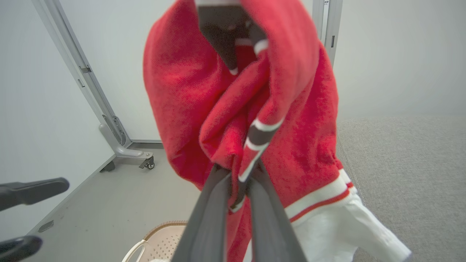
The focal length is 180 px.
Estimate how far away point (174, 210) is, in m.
0.69
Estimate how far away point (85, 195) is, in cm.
82.5
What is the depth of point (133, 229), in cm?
64.8
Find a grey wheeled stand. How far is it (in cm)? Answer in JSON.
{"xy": [122, 151], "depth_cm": 90.9}
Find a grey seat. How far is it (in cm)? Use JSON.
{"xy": [402, 153], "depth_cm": 30.0}
